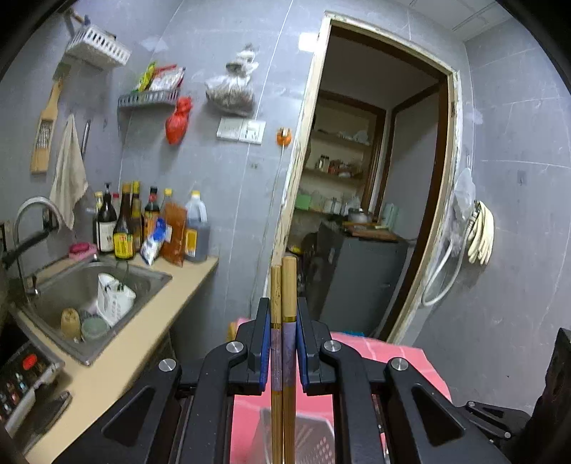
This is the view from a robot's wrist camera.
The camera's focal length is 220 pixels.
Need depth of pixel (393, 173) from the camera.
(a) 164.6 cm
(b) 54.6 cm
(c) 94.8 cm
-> a
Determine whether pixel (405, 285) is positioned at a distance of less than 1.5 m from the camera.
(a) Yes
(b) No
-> a
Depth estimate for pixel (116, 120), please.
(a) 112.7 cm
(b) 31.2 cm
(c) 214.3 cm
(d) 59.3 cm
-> d
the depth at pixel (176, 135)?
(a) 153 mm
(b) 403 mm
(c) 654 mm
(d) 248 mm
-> c
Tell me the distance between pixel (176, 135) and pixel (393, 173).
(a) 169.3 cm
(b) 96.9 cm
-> a
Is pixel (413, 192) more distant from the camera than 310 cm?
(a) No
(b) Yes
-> a
